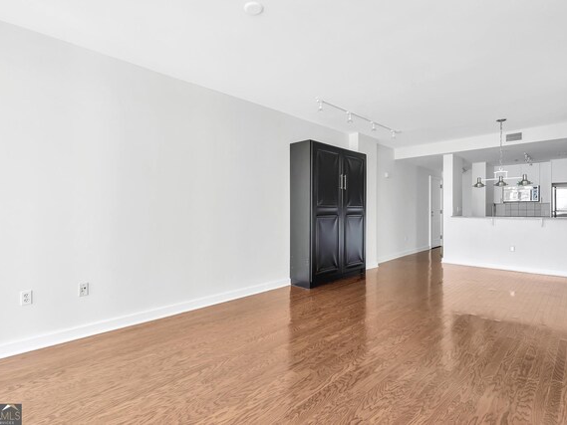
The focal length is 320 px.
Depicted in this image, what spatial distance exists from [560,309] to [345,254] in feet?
8.77

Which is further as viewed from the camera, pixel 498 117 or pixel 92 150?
pixel 498 117

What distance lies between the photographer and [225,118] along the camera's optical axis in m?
3.95

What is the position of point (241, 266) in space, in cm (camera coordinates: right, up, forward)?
(-55, -70, 414)

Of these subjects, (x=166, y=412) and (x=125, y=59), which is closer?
(x=166, y=412)

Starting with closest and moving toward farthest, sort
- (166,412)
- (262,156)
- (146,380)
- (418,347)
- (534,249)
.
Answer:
(166,412), (146,380), (418,347), (262,156), (534,249)

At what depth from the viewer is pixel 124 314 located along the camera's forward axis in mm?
3091

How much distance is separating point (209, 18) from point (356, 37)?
46.6 inches

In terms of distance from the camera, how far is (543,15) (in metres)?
2.37

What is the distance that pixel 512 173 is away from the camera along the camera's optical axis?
8.22 m

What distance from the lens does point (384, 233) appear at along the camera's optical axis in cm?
713

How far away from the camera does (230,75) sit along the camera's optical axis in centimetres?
341

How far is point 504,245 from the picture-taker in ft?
20.1

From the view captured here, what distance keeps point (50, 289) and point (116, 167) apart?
1.19 meters

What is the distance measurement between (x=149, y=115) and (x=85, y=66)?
0.67m

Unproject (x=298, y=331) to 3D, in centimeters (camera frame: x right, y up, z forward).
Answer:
(14, -112, 300)

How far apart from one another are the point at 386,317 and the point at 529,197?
22.4 feet

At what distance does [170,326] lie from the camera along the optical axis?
3099 mm

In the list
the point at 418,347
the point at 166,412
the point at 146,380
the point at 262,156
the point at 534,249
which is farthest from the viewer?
the point at 534,249

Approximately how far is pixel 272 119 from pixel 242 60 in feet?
4.90

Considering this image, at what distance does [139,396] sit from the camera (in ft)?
6.39

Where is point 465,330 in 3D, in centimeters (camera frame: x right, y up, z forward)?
(170, -110, 302)

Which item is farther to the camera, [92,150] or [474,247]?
[474,247]
